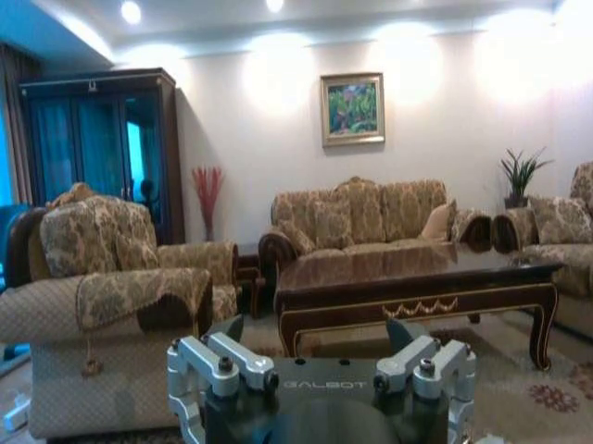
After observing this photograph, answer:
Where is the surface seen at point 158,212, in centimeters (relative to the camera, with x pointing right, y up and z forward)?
(-161.1, 9.0, 341.3)

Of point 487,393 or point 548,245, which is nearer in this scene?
point 487,393

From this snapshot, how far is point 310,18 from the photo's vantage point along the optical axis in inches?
142.06

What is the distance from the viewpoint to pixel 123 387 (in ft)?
4.98

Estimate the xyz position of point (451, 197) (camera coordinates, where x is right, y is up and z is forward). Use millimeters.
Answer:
(1912, 239, 3758)

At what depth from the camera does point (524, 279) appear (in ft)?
5.69

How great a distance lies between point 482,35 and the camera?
3.70 meters

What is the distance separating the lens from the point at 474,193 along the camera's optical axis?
12.319 ft

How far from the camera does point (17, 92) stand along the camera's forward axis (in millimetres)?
3231

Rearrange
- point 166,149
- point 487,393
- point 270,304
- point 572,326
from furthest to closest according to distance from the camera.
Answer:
point 166,149 → point 270,304 → point 572,326 → point 487,393

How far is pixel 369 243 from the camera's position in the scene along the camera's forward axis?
11.112 ft

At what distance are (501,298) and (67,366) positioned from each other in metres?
2.39

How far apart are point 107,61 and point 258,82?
1797 mm

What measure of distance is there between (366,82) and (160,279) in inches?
121.82

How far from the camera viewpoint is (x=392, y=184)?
3529 millimetres

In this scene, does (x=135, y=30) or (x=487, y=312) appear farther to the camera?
(x=135, y=30)

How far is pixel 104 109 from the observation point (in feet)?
10.80

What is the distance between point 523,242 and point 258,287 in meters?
2.32

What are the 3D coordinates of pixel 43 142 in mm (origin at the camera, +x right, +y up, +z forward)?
(-2862, 665, 3323)

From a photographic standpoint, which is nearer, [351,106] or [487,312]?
[487,312]

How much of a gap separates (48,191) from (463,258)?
416.1cm

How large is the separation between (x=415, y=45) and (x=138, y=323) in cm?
374.9

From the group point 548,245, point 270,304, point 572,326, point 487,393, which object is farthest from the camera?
point 270,304
